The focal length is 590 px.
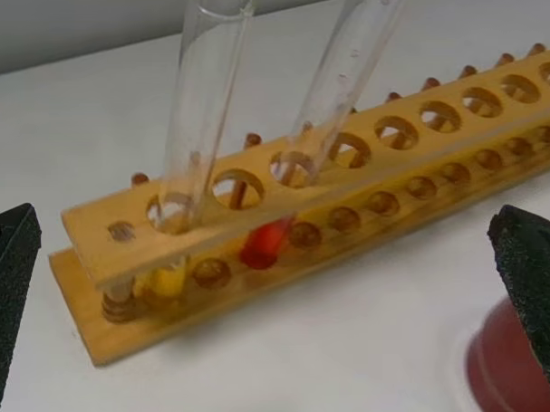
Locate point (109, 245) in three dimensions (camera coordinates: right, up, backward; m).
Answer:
(-0.064, -0.015, -0.219)

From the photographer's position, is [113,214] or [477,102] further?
[477,102]

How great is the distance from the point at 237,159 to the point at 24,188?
14.9 centimetres

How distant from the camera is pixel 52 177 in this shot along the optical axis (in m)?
0.34

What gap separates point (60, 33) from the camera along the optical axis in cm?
39.7

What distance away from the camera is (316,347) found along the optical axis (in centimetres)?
30.8

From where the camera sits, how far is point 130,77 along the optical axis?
0.40m

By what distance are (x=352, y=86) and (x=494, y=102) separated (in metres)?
0.14

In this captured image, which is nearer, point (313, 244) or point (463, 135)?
point (463, 135)

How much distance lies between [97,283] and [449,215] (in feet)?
0.81

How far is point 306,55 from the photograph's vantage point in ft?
1.49

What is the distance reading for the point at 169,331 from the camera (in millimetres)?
287

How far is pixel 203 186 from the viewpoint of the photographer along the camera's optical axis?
0.718ft

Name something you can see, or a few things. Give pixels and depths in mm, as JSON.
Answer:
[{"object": "yellow tube", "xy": [186, 136], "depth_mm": 196}]

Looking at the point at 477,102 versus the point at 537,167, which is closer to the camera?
the point at 477,102

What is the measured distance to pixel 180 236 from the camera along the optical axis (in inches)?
9.01

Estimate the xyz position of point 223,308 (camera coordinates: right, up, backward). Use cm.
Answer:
(-2.7, -5.3, -30.0)

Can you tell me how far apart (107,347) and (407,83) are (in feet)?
0.99
